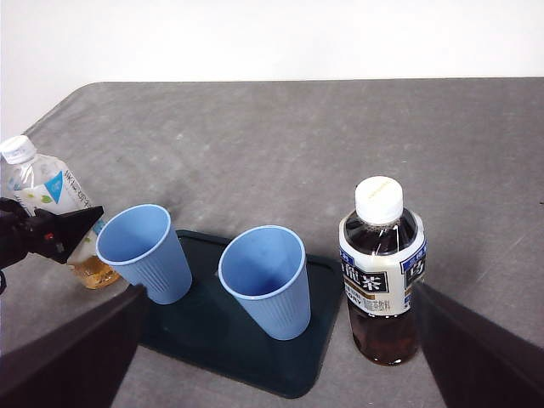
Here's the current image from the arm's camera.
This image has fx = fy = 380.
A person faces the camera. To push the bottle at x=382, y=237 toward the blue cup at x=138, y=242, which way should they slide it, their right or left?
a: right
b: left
a
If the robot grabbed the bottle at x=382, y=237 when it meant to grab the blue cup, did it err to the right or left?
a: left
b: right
b
